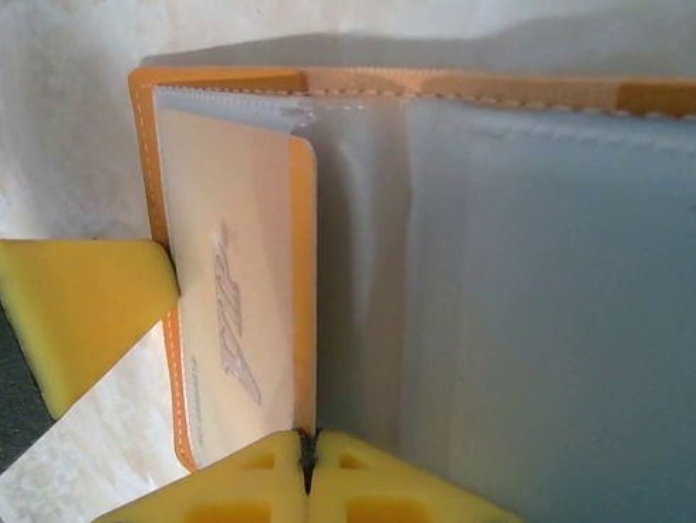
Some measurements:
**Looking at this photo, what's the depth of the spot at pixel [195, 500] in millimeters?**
69 mm

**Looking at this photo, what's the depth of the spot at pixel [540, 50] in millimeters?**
64 mm

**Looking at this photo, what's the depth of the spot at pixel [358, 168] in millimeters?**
74 mm

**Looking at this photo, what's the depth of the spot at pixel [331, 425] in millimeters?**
95 mm

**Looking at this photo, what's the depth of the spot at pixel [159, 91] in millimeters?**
110 mm

